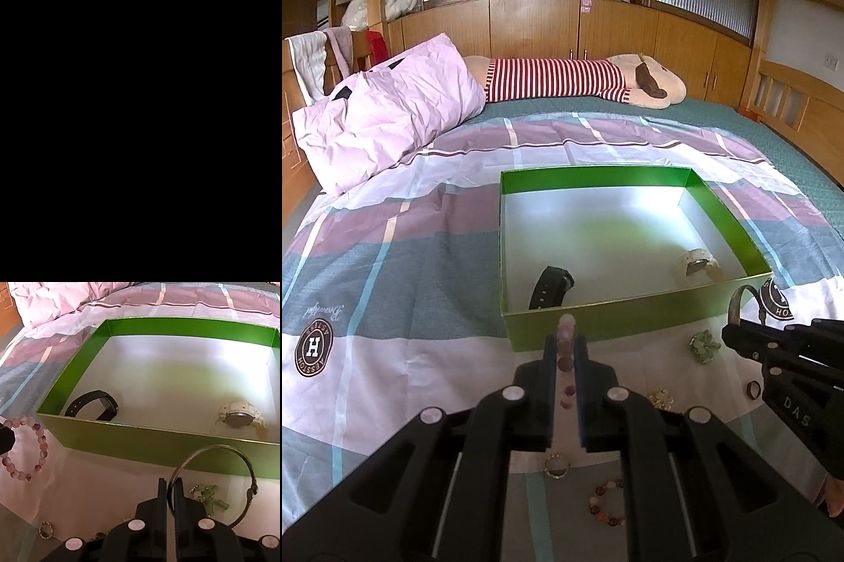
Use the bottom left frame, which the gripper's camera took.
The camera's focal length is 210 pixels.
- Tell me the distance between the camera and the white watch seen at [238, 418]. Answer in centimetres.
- Roughly 20.1 cm.
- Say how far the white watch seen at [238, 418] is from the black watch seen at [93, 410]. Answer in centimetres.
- Roughly 19.4 cm.
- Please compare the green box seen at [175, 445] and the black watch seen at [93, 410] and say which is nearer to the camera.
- The green box.
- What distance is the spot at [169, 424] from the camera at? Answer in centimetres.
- Roughly 25.1 cm.
